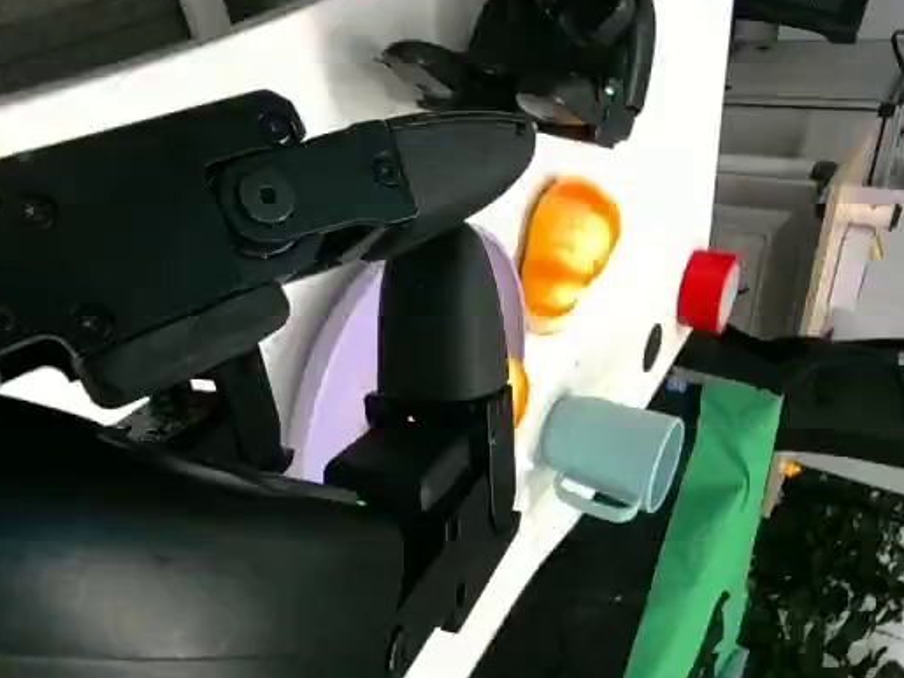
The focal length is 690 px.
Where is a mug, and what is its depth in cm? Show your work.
Location: (613, 450)
Edges: (541, 443), (672, 477)
Apparent size = sqrt((672 - 541)^2 + (477 - 443)^2) = 135 px
Real size ≈ 11.2 cm
Depth = focal length * real size / apparent size = 690 * 11.2 / 135 = 57.2 cm
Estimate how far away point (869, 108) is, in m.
2.245
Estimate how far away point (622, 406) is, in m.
0.558
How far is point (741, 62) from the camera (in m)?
2.650
